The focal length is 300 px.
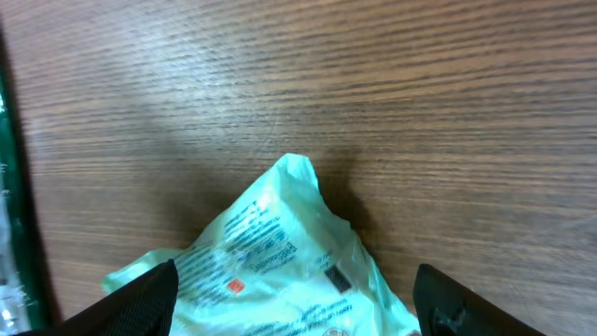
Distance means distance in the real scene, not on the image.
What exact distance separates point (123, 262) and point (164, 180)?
62 millimetres

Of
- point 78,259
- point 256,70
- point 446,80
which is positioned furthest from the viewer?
point 78,259

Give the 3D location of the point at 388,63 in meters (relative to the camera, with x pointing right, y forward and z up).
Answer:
(0.033, 0.108, 0.037)

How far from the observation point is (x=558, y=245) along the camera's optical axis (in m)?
0.102

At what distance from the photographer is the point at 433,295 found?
82 millimetres

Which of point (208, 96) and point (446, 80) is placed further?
point (208, 96)

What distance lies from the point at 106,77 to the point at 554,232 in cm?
20.1

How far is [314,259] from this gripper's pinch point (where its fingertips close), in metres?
0.012

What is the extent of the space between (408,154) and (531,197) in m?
0.042

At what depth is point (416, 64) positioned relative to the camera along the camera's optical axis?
0.106 m

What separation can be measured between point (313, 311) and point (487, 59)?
10.6cm

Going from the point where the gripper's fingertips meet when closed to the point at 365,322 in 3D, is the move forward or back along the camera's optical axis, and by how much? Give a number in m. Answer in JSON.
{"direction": "forward", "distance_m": 0.018}

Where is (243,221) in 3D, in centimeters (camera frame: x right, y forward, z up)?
(-1.8, 10.4, -1.9)

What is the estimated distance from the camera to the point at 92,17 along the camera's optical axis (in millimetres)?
147

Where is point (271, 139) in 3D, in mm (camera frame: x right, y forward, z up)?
(-10, 128, 12)

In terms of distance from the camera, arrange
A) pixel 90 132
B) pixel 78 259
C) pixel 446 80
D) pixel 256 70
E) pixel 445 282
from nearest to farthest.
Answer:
1. pixel 445 282
2. pixel 446 80
3. pixel 256 70
4. pixel 90 132
5. pixel 78 259

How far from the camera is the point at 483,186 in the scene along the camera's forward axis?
0.347ft

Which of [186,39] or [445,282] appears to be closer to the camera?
[445,282]

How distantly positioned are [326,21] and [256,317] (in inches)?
4.62

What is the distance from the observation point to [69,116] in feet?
0.540

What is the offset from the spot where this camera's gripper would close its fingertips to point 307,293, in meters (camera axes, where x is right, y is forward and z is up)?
(0.004, 0.015, -0.011)

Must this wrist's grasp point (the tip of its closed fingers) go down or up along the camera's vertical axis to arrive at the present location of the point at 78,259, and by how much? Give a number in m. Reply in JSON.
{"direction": "down", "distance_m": 0.022}

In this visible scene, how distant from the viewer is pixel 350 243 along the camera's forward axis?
4.42 inches

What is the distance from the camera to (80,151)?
167mm

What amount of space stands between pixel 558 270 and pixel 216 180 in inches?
5.36

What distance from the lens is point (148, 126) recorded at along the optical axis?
148 mm

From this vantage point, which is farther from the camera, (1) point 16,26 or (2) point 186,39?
(1) point 16,26
